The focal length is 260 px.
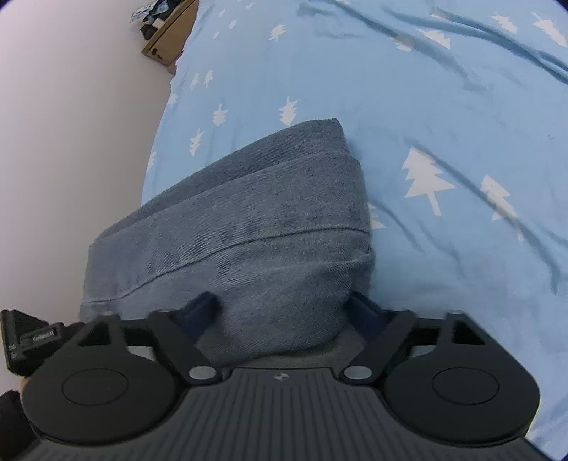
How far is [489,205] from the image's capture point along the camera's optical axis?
0.136 meters

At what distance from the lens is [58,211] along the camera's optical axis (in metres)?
0.602

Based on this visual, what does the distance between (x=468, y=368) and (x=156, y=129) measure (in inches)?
46.61

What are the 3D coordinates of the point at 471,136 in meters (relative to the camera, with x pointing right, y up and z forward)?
(0.138, 0.070, 0.150)

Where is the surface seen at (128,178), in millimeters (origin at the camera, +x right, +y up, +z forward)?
(-563, 195, 840)

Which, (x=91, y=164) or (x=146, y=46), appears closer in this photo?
(x=91, y=164)

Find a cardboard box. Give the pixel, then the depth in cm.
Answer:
[170,35], 87.5 cm

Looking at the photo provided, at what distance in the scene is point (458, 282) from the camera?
14.0cm

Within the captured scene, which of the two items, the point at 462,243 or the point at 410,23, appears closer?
the point at 462,243

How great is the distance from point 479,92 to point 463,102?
19 mm

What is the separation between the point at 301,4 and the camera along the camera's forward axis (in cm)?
32.0

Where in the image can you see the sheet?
(444,124)

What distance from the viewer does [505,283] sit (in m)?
0.121

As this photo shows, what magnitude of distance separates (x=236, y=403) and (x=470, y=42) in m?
0.299

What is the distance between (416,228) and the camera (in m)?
0.163

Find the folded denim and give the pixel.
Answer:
(256,220)

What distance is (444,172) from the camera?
0.160 meters

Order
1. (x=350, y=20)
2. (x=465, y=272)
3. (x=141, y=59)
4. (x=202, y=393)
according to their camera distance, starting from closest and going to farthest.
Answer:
1. (x=202, y=393)
2. (x=465, y=272)
3. (x=350, y=20)
4. (x=141, y=59)

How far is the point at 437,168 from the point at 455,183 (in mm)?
17

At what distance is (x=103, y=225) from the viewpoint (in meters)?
0.734
